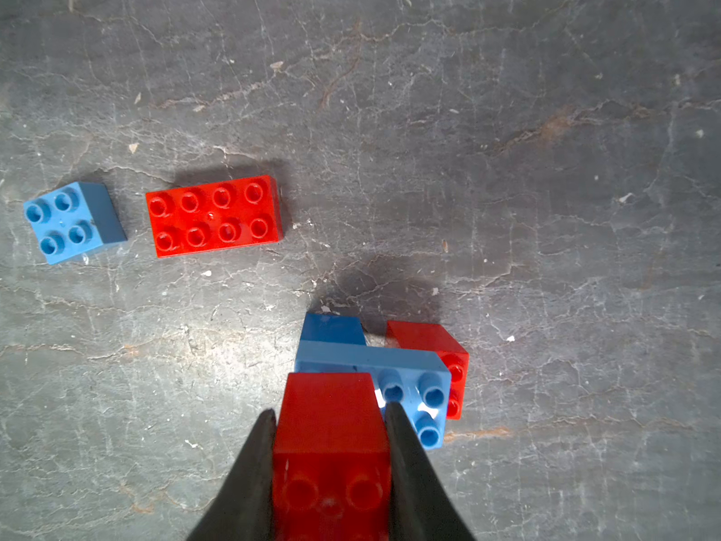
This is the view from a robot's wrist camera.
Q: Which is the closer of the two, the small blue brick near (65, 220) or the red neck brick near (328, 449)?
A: The red neck brick
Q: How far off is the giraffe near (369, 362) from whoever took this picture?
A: 12.9 cm
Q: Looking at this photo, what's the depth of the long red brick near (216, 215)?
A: 14.6 cm
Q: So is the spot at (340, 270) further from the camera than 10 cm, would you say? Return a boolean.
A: True
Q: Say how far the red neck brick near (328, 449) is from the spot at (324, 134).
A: 14.2 cm
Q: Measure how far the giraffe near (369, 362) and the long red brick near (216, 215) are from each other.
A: 10.0 cm
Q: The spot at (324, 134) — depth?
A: 16.3 cm
